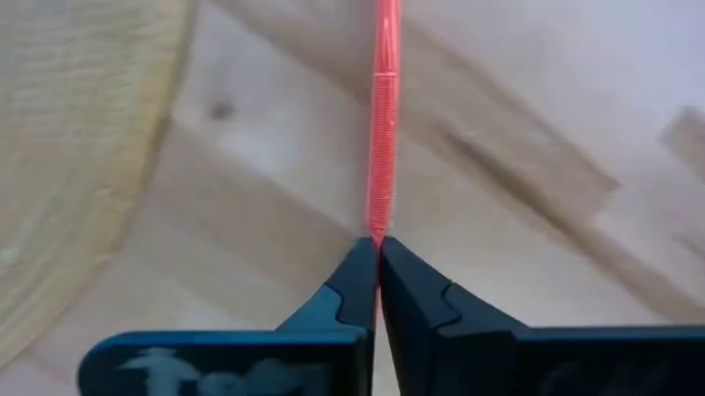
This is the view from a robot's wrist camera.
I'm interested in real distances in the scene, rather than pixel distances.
(1) Now find how far the spot at (175, 167) is from the spot at (162, 106).
Solution: 16 millimeters.
(2) Distance, the spot at (154, 110) to the spot at (373, 287)?
Solution: 71 millimeters.
(3) Give a pixel on a thin red utensil, and its distance along the optical axis in millimeters.
Solution: (382, 132), 97 millimeters
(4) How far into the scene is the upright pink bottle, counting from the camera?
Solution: I don't see any upright pink bottle in this image.
